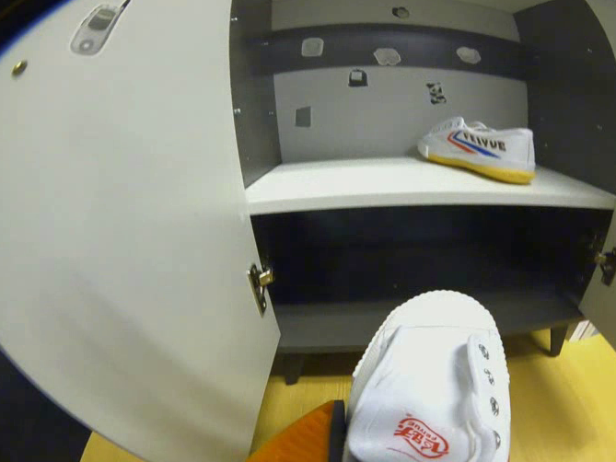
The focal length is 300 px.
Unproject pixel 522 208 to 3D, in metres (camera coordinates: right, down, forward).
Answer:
(0.423, -0.067, 0.474)

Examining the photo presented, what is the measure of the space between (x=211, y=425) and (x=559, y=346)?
52.5 cm

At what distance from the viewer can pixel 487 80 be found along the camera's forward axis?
0.407 meters

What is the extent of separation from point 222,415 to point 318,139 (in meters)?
0.503

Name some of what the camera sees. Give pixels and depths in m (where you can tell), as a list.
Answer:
- open shoe cabinet [405,186]: 0.297 m
- white canvas shoe [430,388]

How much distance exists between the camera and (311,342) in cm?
34.0

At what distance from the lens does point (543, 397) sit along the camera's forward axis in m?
0.267

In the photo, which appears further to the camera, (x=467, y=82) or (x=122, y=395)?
(x=467, y=82)

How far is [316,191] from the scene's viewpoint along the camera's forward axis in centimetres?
30.2

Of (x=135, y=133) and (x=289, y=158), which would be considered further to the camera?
(x=289, y=158)

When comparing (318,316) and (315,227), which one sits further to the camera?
(315,227)

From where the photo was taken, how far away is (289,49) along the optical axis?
459 millimetres

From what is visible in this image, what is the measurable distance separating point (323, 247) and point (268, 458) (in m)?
0.514

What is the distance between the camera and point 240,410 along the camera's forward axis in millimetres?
214

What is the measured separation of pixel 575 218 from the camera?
315mm

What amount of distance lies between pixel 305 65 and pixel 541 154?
1.551 ft

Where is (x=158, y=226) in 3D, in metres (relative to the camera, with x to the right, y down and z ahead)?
(-0.089, -0.005, 0.159)

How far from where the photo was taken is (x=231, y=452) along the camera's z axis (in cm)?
17.3
